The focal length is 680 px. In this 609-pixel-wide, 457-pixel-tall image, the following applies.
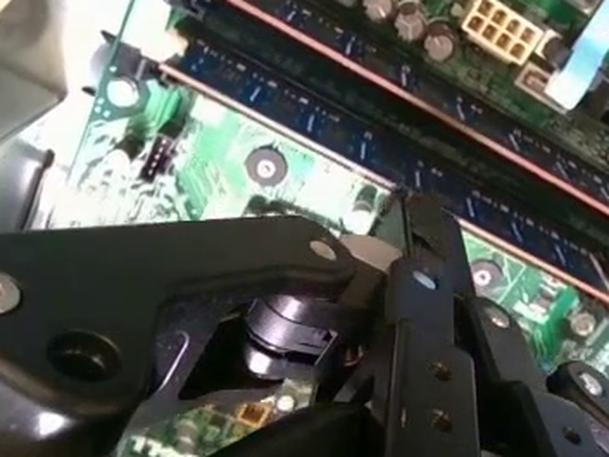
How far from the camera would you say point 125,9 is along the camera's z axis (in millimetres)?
196

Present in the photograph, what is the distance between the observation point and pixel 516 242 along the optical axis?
0.179 meters

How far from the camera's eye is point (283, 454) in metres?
0.075

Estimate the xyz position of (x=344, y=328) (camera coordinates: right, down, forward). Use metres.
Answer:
(0.007, 0.017, 0.112)

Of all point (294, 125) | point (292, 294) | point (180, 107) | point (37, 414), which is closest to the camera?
point (37, 414)

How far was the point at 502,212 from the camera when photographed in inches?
7.29

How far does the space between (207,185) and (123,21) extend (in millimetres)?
49

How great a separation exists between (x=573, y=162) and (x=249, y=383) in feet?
0.393

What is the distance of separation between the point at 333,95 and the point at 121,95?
5.9 cm

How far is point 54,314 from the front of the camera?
7.4cm

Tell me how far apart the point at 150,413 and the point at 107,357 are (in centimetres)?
2.3

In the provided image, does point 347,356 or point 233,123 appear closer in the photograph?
point 347,356

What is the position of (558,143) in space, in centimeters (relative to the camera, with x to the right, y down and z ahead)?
(7.3, -2.4, 19.0)

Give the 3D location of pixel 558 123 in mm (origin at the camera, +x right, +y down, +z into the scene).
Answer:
(71, -30, 185)

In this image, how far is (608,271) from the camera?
7.50 inches

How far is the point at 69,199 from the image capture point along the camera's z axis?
214mm

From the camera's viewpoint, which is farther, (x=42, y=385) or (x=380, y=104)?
(x=380, y=104)

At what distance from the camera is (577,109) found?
0.597ft

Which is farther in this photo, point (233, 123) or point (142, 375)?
point (233, 123)

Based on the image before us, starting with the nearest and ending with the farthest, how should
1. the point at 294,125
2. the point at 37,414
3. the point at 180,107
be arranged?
the point at 37,414 < the point at 294,125 < the point at 180,107

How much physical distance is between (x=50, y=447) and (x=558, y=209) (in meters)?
0.164

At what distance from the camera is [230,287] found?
0.309 ft
